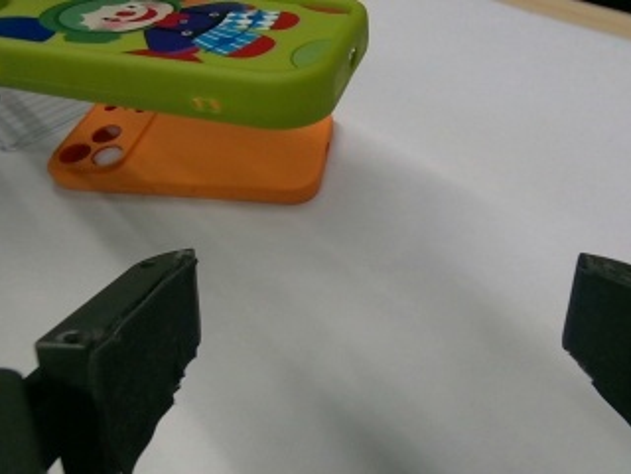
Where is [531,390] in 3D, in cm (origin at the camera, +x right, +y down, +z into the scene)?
(8.0, 5.7, 15.3)

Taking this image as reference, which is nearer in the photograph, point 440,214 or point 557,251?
point 557,251

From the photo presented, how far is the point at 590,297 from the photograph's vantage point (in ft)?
0.260

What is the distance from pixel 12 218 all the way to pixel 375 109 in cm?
21.6

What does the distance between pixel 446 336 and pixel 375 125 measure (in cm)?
14.3

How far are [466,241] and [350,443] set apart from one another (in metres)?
0.104

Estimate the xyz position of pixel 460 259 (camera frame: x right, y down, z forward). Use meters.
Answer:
(0.067, 0.010, 0.193)

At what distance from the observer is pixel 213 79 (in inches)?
4.13

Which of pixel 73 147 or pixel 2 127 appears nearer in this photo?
pixel 73 147

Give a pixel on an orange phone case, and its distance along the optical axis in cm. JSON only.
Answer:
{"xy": [202, 153], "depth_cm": 24.0}

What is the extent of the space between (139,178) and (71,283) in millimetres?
62

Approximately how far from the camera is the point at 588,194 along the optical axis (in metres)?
0.210

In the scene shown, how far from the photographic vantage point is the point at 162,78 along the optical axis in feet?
0.357

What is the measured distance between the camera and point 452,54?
30.7cm

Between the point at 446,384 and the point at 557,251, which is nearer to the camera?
the point at 446,384

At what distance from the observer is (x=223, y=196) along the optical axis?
0.744 feet

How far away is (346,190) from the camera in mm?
228

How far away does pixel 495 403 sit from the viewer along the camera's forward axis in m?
0.152
